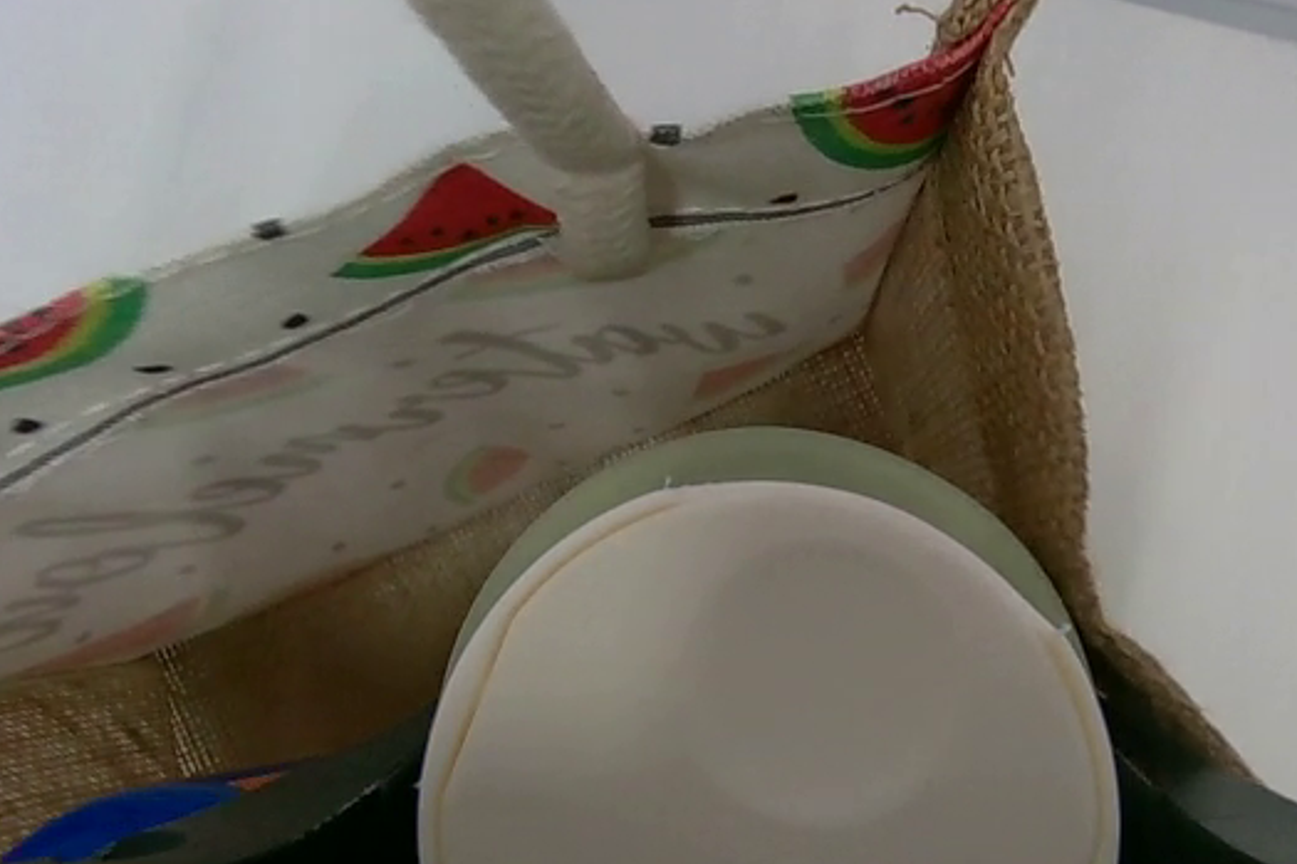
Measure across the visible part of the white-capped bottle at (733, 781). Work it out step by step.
True size ≈ 5.8 cm
Opposite edges: (422, 781), (1115, 781)
Size in the image = 1115 - 422 = 693 px
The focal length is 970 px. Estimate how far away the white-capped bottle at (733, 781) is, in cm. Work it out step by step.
Distance = focal length · true size / size in the image = 970 · 5.8 / 693 = 8.1 cm
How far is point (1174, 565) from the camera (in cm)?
26.1
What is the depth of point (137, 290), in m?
0.116
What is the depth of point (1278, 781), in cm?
25.2
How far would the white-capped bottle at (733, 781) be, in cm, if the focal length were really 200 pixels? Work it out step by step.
Distance = focal length · true size / size in the image = 200 · 5.8 / 693 = 1.7 cm
